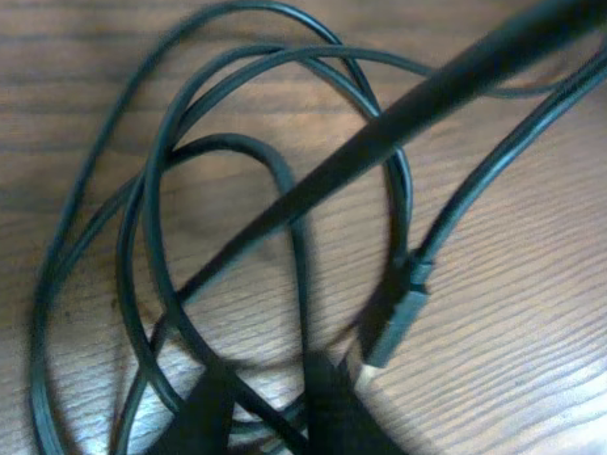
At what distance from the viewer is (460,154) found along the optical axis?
221 millimetres

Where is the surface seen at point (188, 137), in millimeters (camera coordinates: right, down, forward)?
(-46, -36, 164)

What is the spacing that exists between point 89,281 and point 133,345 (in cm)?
2.7

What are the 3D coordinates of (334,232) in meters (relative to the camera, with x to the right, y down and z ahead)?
(0.013, 0.002, 0.187)

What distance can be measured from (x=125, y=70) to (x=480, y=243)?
0.595ft

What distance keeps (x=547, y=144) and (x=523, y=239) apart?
58 mm

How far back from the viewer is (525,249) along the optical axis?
0.232 m

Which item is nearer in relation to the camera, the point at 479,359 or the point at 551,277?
the point at 479,359

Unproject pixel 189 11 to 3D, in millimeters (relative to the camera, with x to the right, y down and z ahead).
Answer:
(-47, -89, 170)

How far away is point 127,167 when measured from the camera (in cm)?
15.4

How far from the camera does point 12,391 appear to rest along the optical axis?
13.1cm

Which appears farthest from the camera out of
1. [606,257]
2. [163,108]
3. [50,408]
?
[606,257]

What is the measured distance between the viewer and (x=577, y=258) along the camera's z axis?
248 mm

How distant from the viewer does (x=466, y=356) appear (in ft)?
0.683

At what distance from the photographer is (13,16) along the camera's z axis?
143mm

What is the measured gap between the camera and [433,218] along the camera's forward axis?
0.685 ft

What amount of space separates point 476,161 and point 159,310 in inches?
6.73

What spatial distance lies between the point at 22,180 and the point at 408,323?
6.45 inches

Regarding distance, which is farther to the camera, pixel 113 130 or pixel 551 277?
pixel 551 277

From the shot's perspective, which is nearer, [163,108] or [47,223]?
[47,223]

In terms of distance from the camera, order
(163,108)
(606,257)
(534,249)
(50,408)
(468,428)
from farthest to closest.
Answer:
(606,257) > (534,249) > (468,428) > (163,108) > (50,408)

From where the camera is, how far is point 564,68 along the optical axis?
262 mm

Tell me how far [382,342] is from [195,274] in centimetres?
8.5
